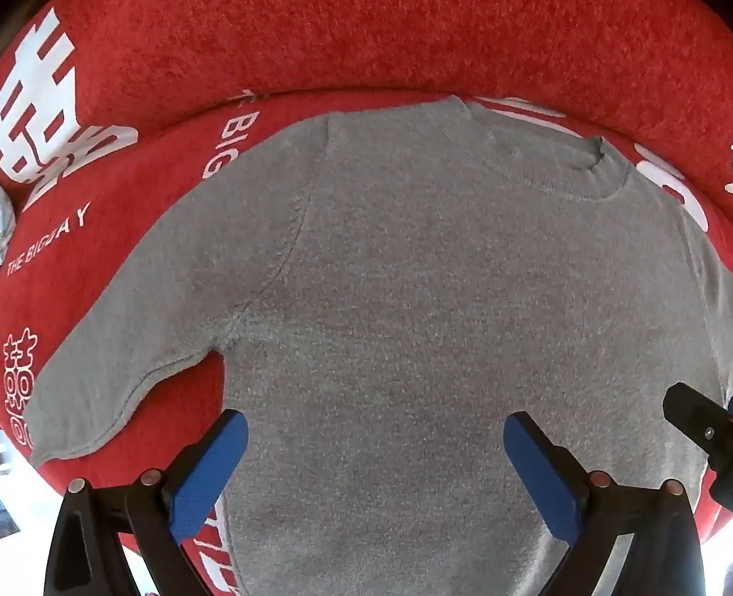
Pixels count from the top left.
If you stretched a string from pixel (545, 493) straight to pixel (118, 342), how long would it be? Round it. 25 centimeters
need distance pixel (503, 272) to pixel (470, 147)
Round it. 10 centimeters
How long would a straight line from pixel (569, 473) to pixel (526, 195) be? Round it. 18 centimeters
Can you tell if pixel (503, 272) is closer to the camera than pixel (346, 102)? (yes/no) yes
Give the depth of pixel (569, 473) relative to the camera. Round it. 6 centimeters
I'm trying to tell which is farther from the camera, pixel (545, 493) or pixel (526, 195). pixel (526, 195)
